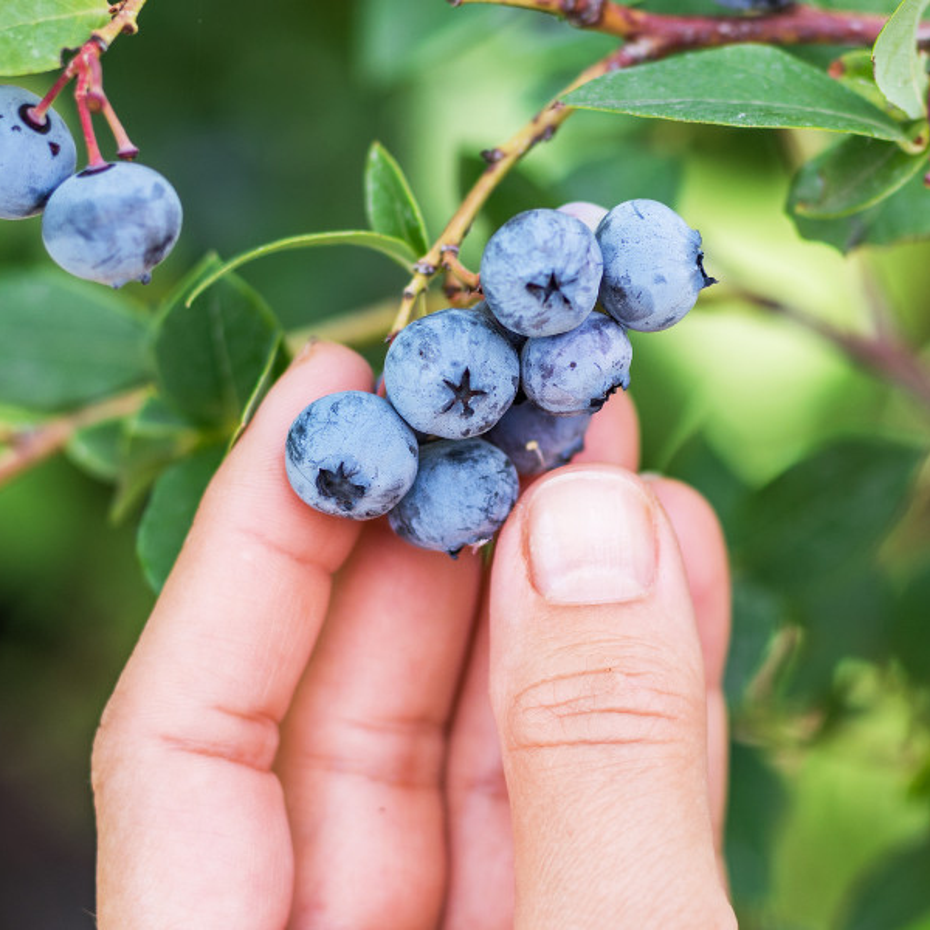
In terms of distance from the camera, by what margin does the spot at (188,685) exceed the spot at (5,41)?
Just about 3.4 cm.
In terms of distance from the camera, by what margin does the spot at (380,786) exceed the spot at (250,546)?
Just about 2.9 cm.
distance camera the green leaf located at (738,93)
15.5 cm or so.
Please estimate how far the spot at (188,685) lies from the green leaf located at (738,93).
Somewhere around 8.1 cm.
